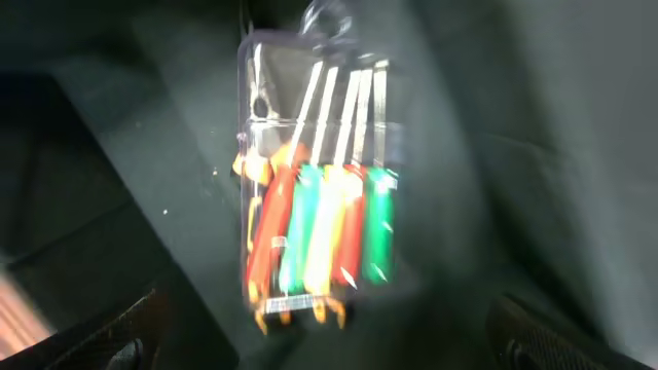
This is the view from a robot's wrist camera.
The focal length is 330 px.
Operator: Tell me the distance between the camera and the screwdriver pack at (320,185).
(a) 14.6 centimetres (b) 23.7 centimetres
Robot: a
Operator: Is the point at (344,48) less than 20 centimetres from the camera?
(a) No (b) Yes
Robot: b
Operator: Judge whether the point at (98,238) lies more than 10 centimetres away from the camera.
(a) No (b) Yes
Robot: b
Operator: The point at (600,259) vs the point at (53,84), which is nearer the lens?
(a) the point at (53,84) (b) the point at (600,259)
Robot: b
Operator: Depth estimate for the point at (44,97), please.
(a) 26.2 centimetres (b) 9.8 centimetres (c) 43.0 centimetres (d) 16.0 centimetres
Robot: d
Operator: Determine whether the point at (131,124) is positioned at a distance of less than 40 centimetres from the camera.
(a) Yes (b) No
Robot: a
